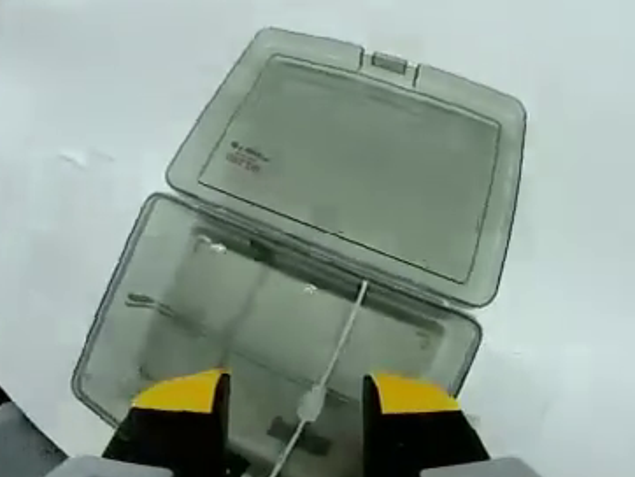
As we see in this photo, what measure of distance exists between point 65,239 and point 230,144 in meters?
0.145

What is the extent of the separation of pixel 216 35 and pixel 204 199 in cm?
15.1

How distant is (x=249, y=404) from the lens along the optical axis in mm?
183

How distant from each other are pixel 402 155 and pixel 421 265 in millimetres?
59

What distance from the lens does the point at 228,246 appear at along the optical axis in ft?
0.662

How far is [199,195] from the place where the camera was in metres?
0.171

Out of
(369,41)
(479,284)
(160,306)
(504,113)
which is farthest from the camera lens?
(369,41)

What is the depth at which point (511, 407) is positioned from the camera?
16.9cm

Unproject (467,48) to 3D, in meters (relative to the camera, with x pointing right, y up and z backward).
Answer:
(0.108, 0.129, -0.218)

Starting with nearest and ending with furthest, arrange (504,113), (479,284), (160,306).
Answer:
(479,284), (504,113), (160,306)

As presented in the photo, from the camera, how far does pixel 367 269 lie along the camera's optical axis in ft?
0.513

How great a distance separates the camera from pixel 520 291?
0.183 metres

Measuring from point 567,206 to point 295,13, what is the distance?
0.756ft

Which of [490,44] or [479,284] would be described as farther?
[490,44]

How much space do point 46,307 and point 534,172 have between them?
0.336m

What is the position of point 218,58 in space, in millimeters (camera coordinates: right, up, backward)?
(-69, 128, -234)

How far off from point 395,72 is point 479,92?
49 mm

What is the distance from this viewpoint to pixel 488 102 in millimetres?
179

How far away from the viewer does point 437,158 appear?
18.1 cm

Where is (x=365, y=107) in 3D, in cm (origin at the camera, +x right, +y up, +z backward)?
(2.7, 7.1, -19.1)

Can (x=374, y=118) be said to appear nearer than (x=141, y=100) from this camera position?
Yes

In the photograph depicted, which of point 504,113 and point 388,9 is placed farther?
point 388,9

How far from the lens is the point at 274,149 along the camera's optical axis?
0.610ft
